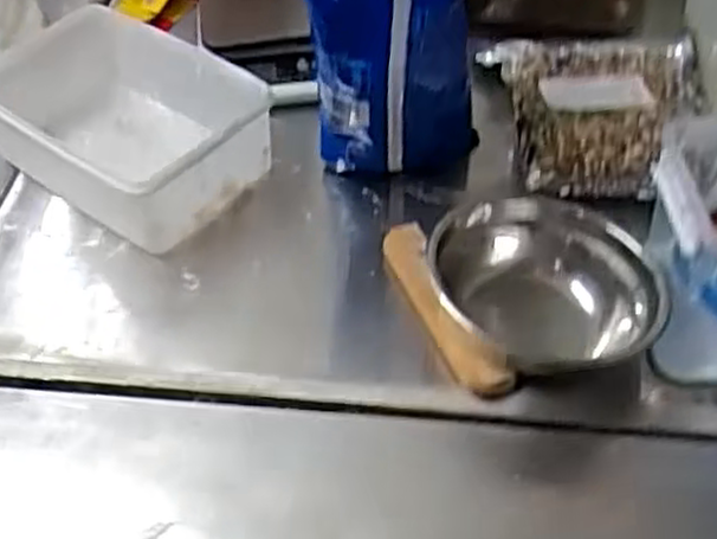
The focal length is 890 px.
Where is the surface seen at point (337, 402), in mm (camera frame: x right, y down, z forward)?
(-14, 86, 577)

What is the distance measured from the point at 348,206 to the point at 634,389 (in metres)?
0.26

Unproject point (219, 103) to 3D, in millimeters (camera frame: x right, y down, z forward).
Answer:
(-115, -137, 736)

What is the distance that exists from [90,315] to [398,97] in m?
0.27

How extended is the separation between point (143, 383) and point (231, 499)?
10.3 centimetres

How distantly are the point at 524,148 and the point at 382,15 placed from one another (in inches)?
6.40

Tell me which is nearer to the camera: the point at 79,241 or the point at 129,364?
the point at 129,364

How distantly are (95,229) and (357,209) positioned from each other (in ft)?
0.67

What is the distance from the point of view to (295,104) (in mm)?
779

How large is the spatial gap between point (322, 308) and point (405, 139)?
0.14 meters

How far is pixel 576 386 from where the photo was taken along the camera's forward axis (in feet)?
1.85

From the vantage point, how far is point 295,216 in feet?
2.30

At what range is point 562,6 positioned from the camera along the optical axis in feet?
2.64

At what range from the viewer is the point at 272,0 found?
96.5 cm

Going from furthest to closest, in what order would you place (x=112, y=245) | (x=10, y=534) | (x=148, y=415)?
(x=112, y=245) → (x=148, y=415) → (x=10, y=534)

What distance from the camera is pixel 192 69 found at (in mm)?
727

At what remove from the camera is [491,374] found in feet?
1.87

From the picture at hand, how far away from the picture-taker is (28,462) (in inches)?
21.82

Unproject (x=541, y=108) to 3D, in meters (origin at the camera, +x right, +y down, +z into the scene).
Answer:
(0.140, -0.124, 0.703)

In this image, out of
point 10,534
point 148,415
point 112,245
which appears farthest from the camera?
point 112,245

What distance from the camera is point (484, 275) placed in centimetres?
61.3

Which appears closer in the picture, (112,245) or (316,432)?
(316,432)

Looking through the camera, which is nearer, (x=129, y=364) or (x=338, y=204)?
(x=129, y=364)
